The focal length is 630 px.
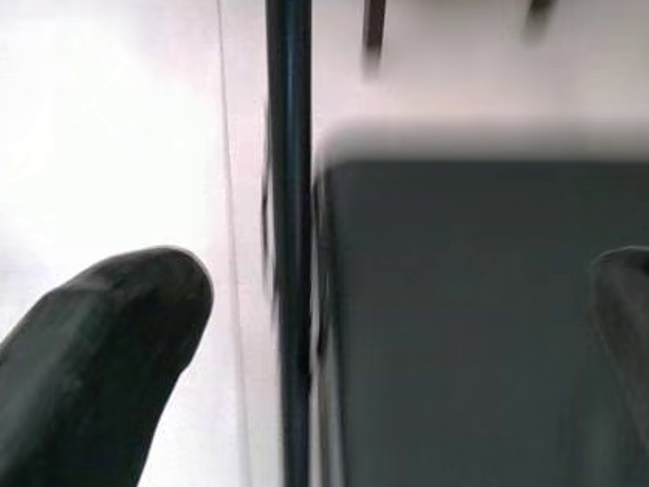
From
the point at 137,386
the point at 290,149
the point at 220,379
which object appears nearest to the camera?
the point at 137,386

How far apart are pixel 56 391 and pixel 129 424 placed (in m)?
0.02

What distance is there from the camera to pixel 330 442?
12.66 inches

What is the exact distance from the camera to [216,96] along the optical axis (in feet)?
3.04

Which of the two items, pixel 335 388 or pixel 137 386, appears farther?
pixel 335 388

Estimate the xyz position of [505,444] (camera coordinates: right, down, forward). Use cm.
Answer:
(9.3, 10.3, 32.3)

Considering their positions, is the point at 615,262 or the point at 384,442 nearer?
the point at 615,262

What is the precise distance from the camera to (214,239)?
83.7 centimetres

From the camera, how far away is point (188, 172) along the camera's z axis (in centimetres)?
87.7

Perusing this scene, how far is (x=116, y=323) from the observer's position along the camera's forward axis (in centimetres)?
7.5

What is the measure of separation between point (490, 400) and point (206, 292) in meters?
0.26

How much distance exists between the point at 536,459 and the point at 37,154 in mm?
794

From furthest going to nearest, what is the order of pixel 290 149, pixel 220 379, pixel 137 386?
pixel 220 379, pixel 290 149, pixel 137 386

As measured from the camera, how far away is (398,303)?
359mm

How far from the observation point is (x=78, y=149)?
889mm

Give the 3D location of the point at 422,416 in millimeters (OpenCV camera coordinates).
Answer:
(51, 89, 328)

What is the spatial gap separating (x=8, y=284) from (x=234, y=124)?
363mm

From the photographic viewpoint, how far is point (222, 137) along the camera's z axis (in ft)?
2.95

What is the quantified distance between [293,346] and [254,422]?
422mm

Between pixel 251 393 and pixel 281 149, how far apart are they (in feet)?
1.66

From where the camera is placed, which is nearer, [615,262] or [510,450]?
[615,262]

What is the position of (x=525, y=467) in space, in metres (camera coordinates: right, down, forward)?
(0.102, 0.113, 0.318)

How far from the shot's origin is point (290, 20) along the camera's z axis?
251 millimetres
